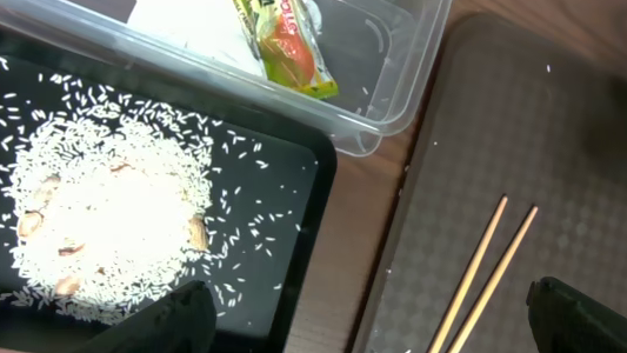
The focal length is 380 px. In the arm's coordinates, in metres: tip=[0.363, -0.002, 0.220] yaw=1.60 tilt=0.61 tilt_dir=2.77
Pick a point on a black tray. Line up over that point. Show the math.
Black tray: at (27, 330)
Spot straight below the gripper: (295, 231)
Gap right in the image ≈ -0.181 m
Gap up in the image ≈ -0.066 m
Image right, in the arm's axes = (cos(yaw), sin(yaw)) = (cos(1.60), sin(1.60)) = (-0.029, 1.000)
Image up, in the arm's axes = (-sin(yaw), cos(yaw)) = (-1.000, -0.029)
Move = gap right × image right + gap up × image up = -0.181 × (-0.029, 1.000) + (-0.066) × (-1.000, -0.029) = (0.071, -0.179) m
New position = tip + move = (0.363, -0.002) + (0.071, -0.179) = (0.434, -0.181) m
Distance to move = √(0.071² + (-0.179)²) = 0.193 m
Already lined up (within 0.02 m)? 0.193 ≥ 0.02, so no
